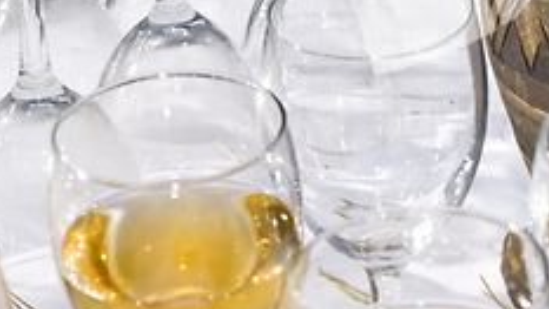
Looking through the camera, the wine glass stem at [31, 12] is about 86.9 centimeters away.
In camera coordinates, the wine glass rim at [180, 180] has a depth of 70.1 centimeters.
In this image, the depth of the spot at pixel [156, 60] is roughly 89.9 centimeters.
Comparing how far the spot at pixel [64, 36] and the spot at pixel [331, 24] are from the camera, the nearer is the spot at pixel [331, 24].
